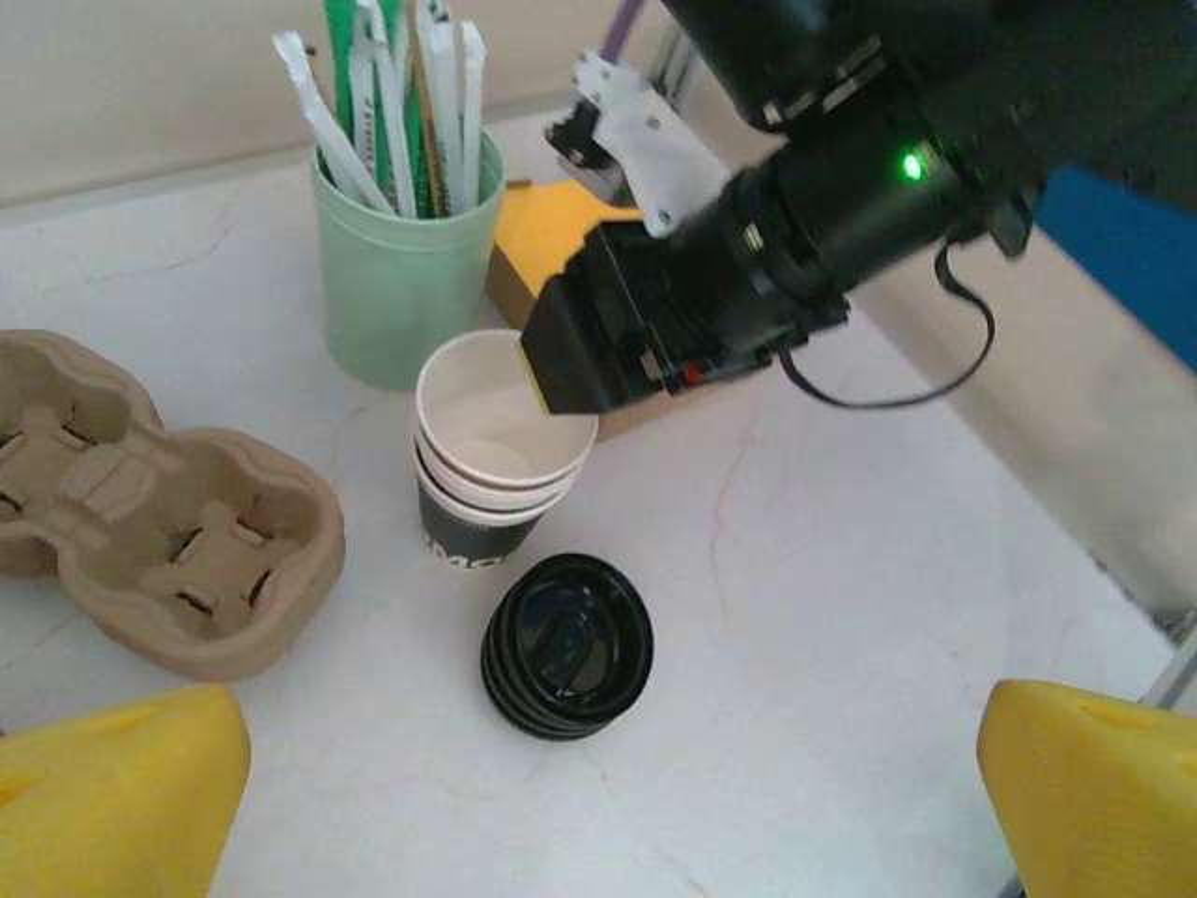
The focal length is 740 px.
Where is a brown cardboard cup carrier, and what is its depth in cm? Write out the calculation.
Location: (171, 526)
Endpoints: (86, 612), (182, 430)
Size in the image = sqrt((182 - 86)^2 + (612 - 430)^2) = 206 px
Real size ≈ 9.3 cm
Depth = focal length * real size / size in the image = 740 * 9.3 / 206 = 33.4 cm
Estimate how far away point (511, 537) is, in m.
0.405
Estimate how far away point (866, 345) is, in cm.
65.9
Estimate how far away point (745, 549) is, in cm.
51.6
